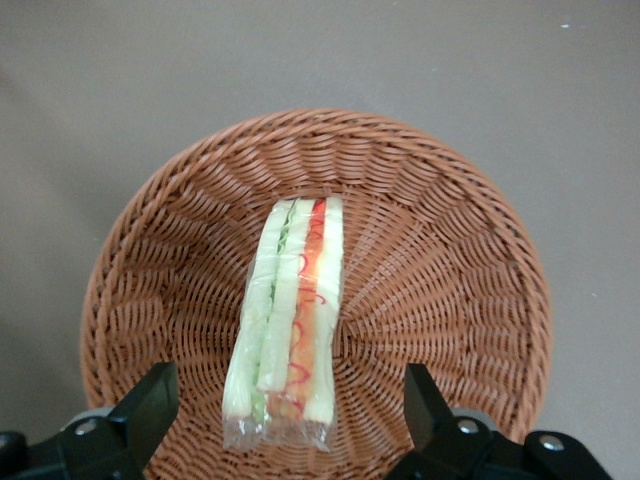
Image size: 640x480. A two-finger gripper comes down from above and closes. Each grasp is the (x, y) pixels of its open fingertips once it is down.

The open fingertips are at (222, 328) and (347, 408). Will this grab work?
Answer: Yes

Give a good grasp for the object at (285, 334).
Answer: [[201, 353], [361, 353]]

